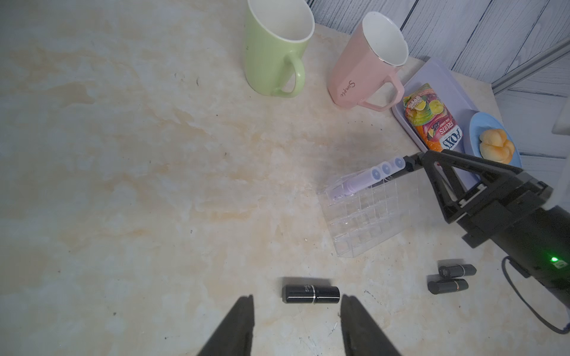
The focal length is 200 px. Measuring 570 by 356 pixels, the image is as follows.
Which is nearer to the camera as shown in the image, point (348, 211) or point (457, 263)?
point (348, 211)

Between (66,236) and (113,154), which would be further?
(113,154)

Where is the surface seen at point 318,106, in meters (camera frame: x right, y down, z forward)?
(0.047, -0.133, 0.348)

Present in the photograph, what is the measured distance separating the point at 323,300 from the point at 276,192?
144 mm

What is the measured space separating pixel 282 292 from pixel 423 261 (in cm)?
26.1

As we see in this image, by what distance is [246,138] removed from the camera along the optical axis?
11.20 inches

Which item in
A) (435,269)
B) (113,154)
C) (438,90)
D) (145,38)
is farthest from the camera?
(438,90)

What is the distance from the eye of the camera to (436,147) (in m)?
0.389

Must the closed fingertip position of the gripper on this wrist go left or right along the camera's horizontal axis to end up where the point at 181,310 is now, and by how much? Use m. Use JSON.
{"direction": "left", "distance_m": 0.117}

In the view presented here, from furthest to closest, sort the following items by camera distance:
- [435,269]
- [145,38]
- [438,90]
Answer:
[438,90] → [435,269] → [145,38]

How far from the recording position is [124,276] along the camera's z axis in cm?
20.1

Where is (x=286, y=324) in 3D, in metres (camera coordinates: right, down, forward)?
(-0.007, 0.155, 0.245)

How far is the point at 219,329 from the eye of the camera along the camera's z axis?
7.0 centimetres

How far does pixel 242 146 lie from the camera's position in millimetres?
280

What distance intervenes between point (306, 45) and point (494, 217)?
256 millimetres

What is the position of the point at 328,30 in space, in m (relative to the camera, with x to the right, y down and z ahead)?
(0.075, -0.302, 0.407)

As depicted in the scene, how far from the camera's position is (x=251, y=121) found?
0.294 meters

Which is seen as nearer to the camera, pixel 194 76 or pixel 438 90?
pixel 194 76

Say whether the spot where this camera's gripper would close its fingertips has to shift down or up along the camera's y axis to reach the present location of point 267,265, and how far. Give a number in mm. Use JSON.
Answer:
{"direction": "down", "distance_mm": 42}

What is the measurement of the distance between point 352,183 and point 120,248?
259mm

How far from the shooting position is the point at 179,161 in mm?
245

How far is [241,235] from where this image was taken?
0.250 metres

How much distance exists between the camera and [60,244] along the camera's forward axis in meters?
0.190

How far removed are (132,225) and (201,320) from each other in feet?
0.398

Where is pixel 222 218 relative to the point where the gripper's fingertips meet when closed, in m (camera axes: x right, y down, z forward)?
(-0.086, -0.015, 0.152)

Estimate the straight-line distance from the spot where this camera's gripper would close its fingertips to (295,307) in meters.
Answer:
0.182
